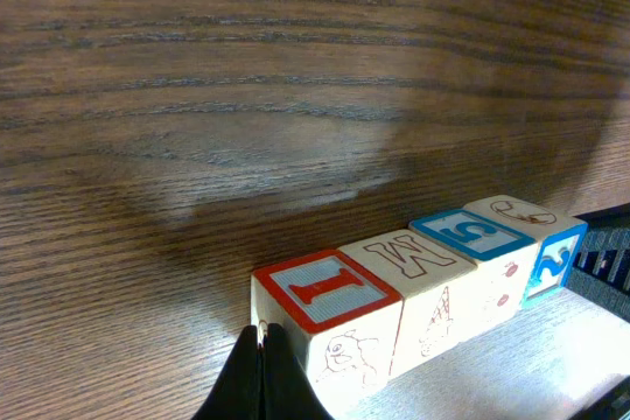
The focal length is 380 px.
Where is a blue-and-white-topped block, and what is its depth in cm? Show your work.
Pixel: (557, 229)
Edges: (515, 198), (565, 282)
Apparent size = sqrt((565 - 515)^2 + (282 - 198)^2) = 98 px
Real size: about 3.7 cm
Distance from the camera = focal length * real size / apparent size = 380 * 3.7 / 98 = 14.3 cm
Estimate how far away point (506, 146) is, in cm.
14.8
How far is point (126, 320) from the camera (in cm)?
9.6
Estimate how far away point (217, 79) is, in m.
0.09
